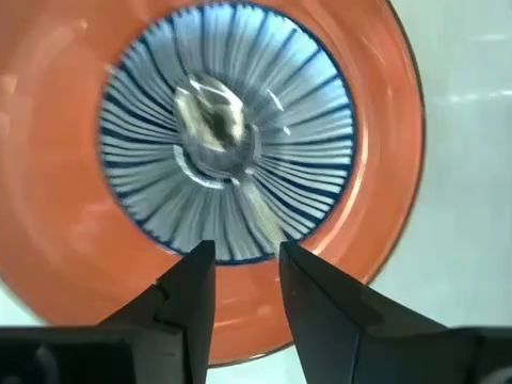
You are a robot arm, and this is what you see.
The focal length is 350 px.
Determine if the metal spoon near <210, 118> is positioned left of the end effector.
Yes
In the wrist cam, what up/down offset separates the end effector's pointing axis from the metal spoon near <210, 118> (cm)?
2.8 centimeters up
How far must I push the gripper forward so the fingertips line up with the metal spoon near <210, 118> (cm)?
11.0 centimeters
